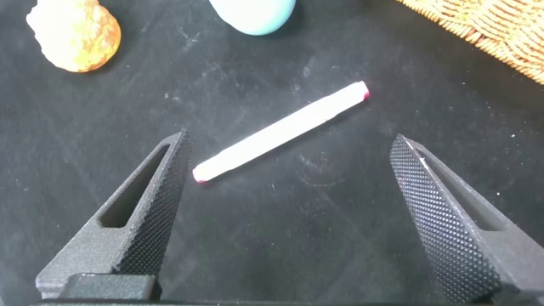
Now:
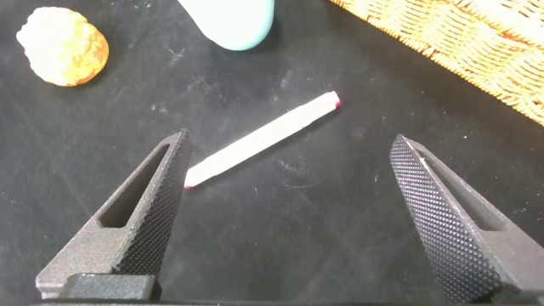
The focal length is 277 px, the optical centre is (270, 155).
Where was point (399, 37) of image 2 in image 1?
[438, 21]
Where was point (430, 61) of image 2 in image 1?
[474, 48]
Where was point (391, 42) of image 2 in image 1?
[429, 26]
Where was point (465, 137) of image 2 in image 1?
[513, 135]
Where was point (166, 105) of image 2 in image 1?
[179, 94]
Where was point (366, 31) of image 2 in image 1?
[401, 12]
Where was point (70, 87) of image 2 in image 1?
[82, 74]
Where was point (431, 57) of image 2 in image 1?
[476, 43]
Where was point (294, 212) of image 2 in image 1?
[314, 213]
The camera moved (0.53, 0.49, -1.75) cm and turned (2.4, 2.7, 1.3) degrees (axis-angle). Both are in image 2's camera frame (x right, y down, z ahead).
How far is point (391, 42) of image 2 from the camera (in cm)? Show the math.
Match in image 1: (429, 26)
Lens distortion: small
Corrected for the turn = (429, 26) rotated by (-2.4, -2.7, -1.3) degrees = (407, 40)
Parallax in x = 407 - 391 = 16 px
Pixels from centre = 407 - 270 = 137 px
Depth = (focal length * move right - pixels from centre * move ahead) / parallax = (277 * 0.53 - 137 * (-1.75)) / 16 = (146.81 - (-239.75)) / 16 = 386.56 / 16 = 24.2 cm
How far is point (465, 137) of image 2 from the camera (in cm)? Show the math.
Match in image 1: (513, 135)
Lens distortion: small
Corrected for the turn = (513, 135) rotated by (-2.4, -2.7, -1.3) degrees = (490, 142)
Parallax in x = 490 - 465 = 25 px
Pixels from centre = 490 - 270 = 220 px
Depth = (focal length * move right - pixels from centre * move ahead) / parallax = (277 * 0.53 - 220 * (-1.75)) / 25 = (146.81 - (-385)) / 25 = 531.81 / 25 = 21.3 cm
